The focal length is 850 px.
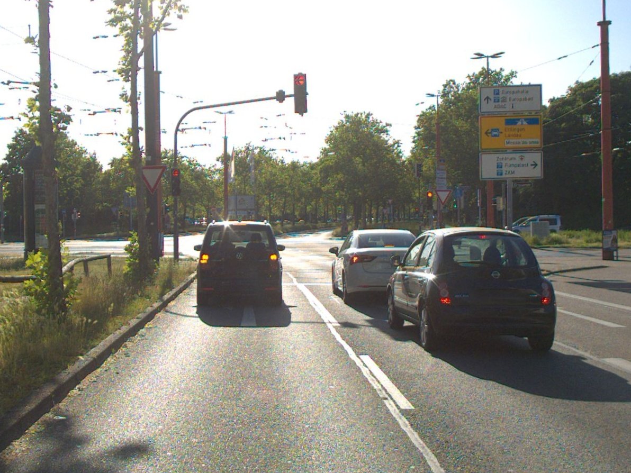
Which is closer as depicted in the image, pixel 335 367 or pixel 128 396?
pixel 128 396

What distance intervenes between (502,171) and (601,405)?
2455 cm

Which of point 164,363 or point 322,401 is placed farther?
point 164,363

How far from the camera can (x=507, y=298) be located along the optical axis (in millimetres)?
10796

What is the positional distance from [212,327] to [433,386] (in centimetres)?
535

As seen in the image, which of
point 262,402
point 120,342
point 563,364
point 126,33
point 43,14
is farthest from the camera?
point 126,33

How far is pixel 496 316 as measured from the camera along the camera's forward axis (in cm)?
1063

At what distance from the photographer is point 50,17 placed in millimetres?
11705

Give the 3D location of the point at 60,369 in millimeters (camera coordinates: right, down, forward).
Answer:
(-2509, 1240, 8254)

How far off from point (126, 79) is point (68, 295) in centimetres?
989

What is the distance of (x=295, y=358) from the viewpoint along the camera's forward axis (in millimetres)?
10117

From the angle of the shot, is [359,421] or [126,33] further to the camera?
[126,33]

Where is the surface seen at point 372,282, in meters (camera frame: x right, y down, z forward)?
(1.11, 0.86, 16.90)

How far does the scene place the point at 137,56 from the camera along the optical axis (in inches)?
810

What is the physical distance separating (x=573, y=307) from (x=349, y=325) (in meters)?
5.44

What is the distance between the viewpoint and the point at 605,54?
39074mm

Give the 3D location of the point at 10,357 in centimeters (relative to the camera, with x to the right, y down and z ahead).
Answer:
(-303, 115, 831)

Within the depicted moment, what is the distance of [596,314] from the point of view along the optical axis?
1556cm

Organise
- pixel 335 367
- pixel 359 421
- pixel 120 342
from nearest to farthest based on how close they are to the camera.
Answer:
pixel 359 421
pixel 335 367
pixel 120 342

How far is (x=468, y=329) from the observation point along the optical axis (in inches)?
421

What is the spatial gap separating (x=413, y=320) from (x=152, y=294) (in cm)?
643

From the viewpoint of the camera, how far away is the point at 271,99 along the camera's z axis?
26.0 metres

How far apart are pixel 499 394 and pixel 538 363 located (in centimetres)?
211
